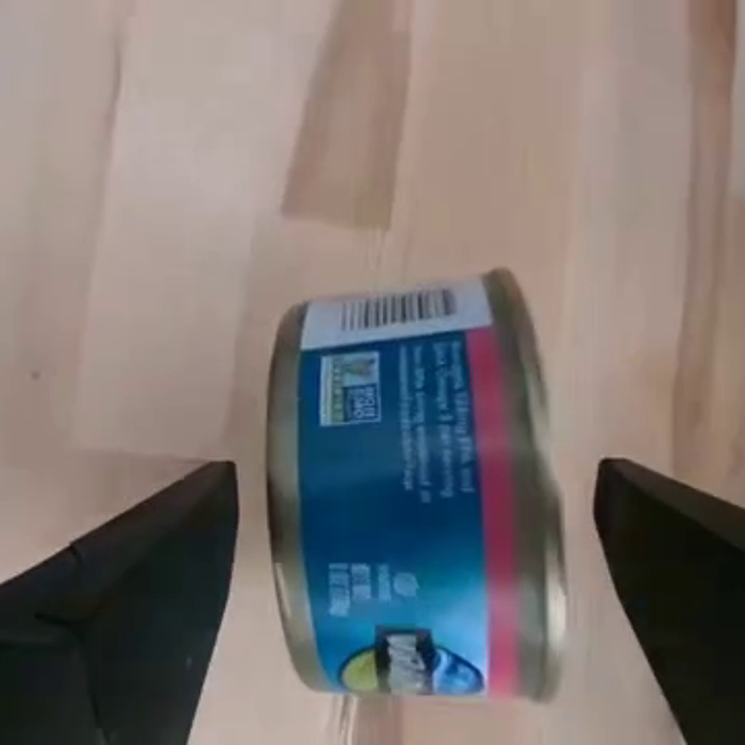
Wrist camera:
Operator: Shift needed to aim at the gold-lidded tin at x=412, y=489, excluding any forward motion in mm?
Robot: 3 millimetres left / 5 millimetres up.
